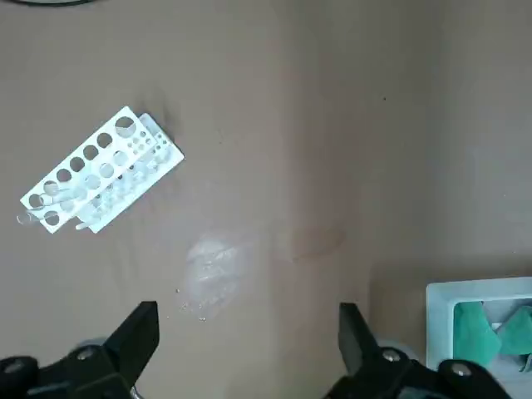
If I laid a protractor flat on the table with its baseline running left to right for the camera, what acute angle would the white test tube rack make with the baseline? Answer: 39 deg
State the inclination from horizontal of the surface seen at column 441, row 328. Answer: 90 deg
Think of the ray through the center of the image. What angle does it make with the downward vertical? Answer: 9 deg
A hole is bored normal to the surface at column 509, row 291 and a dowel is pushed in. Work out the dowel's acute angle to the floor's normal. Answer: 85 deg
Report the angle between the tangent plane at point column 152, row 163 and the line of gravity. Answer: 65 deg
